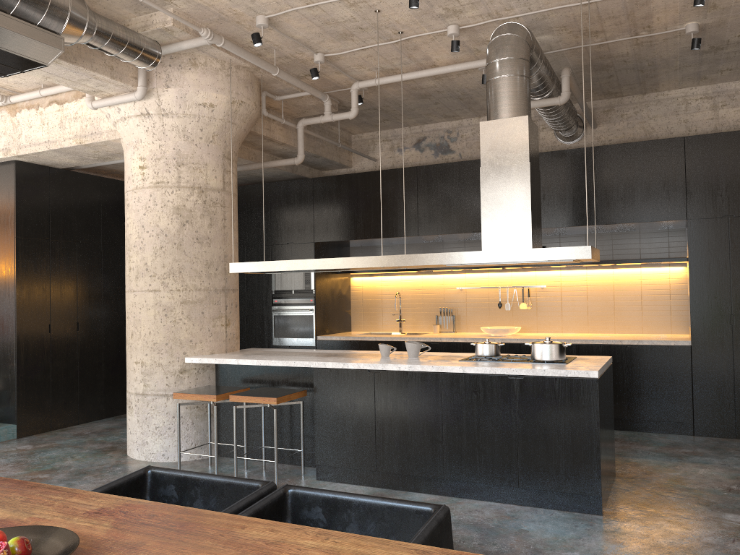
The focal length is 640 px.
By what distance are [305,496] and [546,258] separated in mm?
2779

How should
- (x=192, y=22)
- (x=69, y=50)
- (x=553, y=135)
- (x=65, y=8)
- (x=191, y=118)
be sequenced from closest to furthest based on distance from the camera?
(x=65, y=8)
(x=69, y=50)
(x=192, y=22)
(x=191, y=118)
(x=553, y=135)

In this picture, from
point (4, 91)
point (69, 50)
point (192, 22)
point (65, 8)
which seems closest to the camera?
point (65, 8)

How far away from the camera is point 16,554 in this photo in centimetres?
173

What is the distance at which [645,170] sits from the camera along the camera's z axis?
6646 millimetres

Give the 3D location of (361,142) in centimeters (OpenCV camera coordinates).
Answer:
(-12, -194, 923)

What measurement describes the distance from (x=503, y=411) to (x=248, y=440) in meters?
2.50

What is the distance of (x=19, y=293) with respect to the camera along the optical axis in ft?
22.8

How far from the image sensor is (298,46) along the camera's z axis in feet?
19.5

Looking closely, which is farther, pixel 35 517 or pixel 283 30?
pixel 283 30

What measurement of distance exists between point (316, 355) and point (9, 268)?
148 inches

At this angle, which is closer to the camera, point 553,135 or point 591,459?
point 591,459

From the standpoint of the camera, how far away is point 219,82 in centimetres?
585

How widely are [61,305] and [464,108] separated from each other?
5403 millimetres

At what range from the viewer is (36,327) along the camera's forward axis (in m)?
7.14

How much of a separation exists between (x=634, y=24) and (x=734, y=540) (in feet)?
13.7

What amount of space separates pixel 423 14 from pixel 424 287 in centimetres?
416

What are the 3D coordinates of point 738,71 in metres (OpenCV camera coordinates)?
(3.95, -2.21, 6.87)

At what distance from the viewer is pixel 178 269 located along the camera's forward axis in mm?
5860

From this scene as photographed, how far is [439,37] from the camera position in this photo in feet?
19.1

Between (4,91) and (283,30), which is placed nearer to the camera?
(283,30)

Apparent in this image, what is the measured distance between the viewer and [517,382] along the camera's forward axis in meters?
4.44

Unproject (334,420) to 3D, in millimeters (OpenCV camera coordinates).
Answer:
(-277, 1132, 5058)
